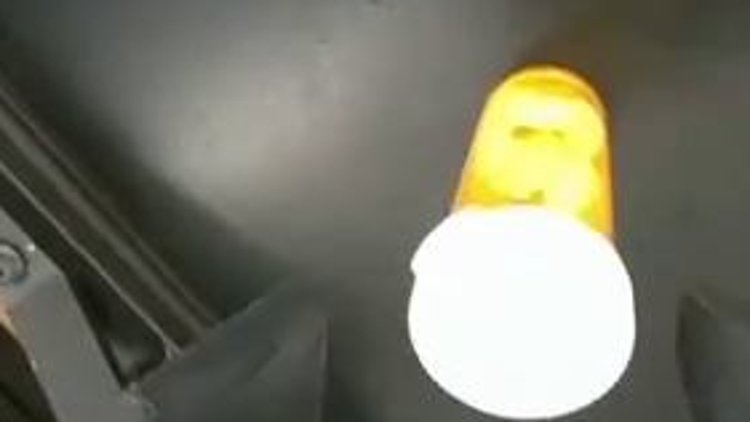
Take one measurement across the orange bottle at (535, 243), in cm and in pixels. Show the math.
True size ≈ 2.4 cm
Edges: (423, 243), (615, 243)
Size in the image = 615 − 423 = 192 px
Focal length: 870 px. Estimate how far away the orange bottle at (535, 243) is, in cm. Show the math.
Distance from the camera = focal length × true size ÷ size in the image = 870 × 2.4 ÷ 192 = 10.9 cm
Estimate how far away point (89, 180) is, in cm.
18.0
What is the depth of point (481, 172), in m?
0.124
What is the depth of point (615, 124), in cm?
16.0
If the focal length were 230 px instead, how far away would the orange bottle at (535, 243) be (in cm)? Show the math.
Distance from the camera = focal length × true size ÷ size in the image = 230 × 2.4 ÷ 192 = 2.9 cm
